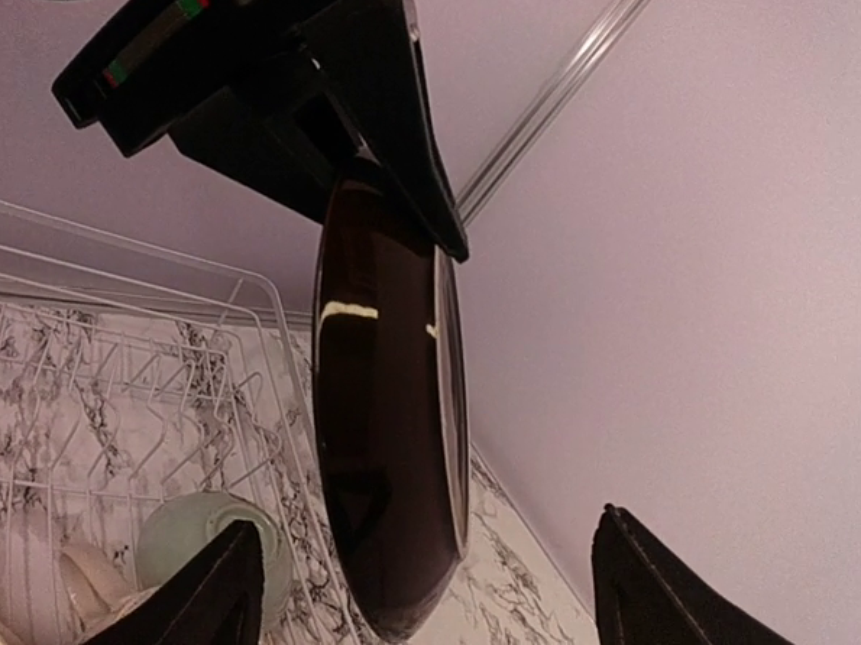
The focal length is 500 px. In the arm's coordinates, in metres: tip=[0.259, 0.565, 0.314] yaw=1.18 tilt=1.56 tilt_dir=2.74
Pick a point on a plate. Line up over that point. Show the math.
Plate: at (387, 443)
Spot straight below the gripper: (412, 555)
Gap right in the picture ≈ -0.017 m
Gap up in the picture ≈ 0.012 m
Picture right, in the arm's axes = (cos(yaw), sin(yaw)) = (cos(1.18), sin(1.18)) = (0.381, 0.925)
Picture up, in the arm's axes = (-sin(yaw), cos(yaw)) = (-0.925, 0.381)
Move = gap right × picture right + gap up × picture up = -0.017 × (0.381, 0.925) + 0.012 × (-0.925, 0.381) = (-0.018, -0.011) m
New position = tip + move = (0.259, 0.565) + (-0.018, -0.011) = (0.241, 0.554) m
Distance to move = √((-0.018)² + (-0.011)²) = 0.021 m
Lined up to begin with (within 0.02 m)? 0.021 ≥ 0.02, so no
